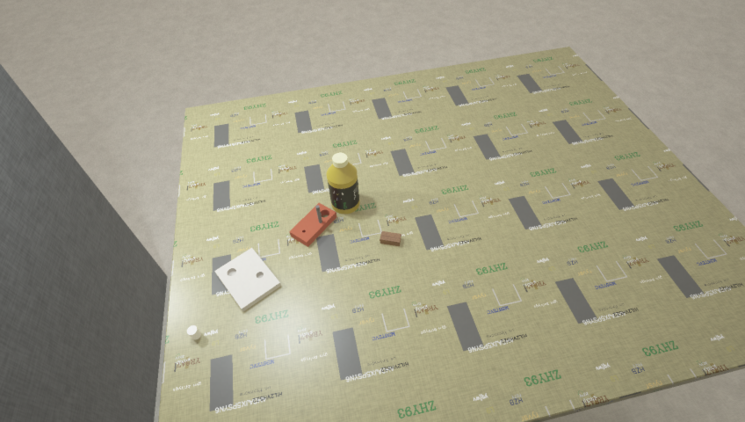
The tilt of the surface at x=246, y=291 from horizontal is 0 deg.
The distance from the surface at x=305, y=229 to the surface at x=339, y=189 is 4.4 inches.
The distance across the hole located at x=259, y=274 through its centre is 0.6 inches.
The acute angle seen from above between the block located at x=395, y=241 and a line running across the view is 12 deg.
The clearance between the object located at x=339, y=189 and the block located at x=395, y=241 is 3.5 inches.
